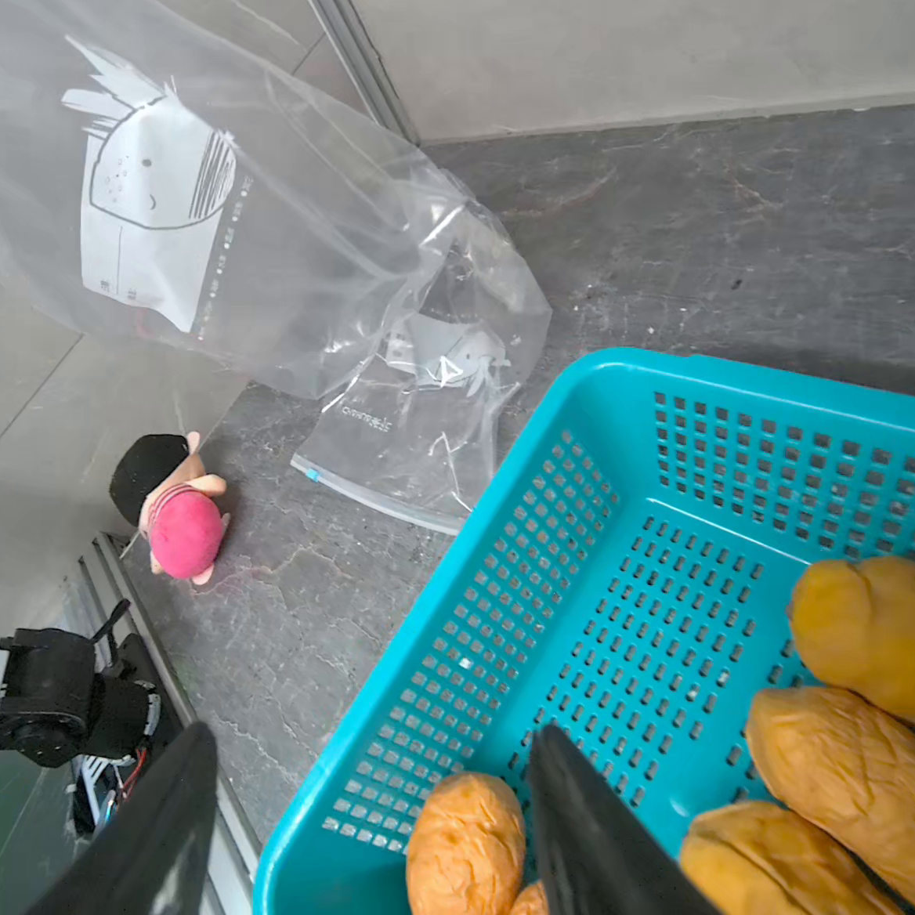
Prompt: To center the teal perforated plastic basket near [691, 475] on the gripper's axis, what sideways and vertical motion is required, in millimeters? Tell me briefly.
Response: Shift 185 millimeters right and 68 millimeters down.

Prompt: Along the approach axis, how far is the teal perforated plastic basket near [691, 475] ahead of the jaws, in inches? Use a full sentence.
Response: Depth-wise, along the approach, the teal perforated plastic basket near [691, 475] lies in front of the fingers by 8.4 inches.

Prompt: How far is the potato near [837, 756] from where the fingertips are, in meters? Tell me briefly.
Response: The potato near [837, 756] sits 0.223 meters from the gripper's fingertips.

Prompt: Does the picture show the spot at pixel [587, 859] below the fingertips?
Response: Yes.

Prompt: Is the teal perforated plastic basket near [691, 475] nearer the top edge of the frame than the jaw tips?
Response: Yes.

